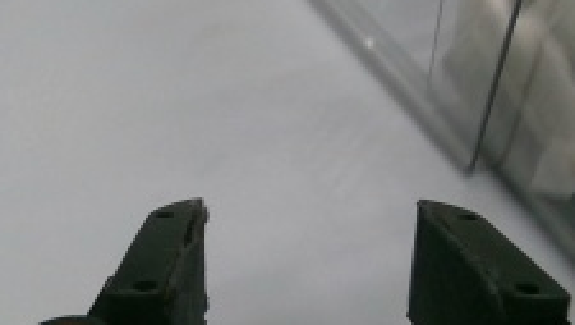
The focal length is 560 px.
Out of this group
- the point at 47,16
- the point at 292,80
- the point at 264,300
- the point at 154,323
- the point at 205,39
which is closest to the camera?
the point at 154,323

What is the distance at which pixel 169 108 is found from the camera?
214mm

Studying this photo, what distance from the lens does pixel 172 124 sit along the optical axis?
0.679ft

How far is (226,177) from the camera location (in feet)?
0.609

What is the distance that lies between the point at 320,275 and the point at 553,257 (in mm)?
65

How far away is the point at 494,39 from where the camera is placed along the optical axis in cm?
14.6

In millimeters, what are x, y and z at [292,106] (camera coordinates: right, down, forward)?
(1, -21, 211)

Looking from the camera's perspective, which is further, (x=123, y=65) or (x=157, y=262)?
(x=123, y=65)

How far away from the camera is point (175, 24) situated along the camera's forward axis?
0.845ft

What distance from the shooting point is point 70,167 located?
19.3 centimetres

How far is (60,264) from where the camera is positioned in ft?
0.535

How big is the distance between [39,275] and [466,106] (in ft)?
0.451

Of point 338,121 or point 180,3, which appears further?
point 180,3

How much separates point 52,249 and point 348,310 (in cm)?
9.3

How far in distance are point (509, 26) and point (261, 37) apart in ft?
0.412

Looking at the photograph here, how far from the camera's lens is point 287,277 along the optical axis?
157 mm

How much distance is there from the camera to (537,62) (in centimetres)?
14.9

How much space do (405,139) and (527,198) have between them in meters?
0.045

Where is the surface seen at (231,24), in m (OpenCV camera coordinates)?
(-0.026, -0.061, 0.254)

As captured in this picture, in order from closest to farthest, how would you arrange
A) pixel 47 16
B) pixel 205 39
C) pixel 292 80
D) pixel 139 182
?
pixel 139 182
pixel 292 80
pixel 205 39
pixel 47 16

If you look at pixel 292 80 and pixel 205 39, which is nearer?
pixel 292 80

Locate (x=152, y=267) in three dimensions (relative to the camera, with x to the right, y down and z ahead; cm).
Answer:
(-1.9, 1.5, 7.6)

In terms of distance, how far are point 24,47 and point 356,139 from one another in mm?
160
